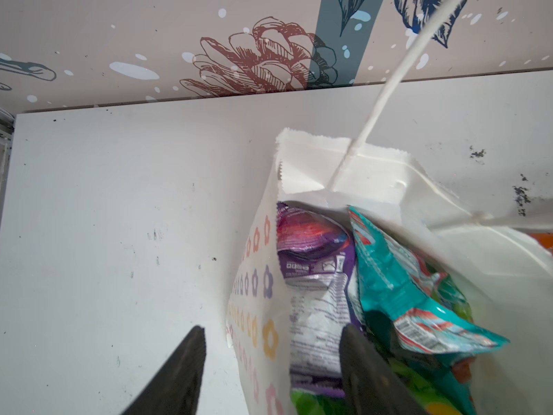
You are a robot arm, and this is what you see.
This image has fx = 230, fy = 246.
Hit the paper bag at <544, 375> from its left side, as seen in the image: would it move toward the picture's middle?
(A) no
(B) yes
A
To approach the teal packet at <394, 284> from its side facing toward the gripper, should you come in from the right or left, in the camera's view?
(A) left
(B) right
A
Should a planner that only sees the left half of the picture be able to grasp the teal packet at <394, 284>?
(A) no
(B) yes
A
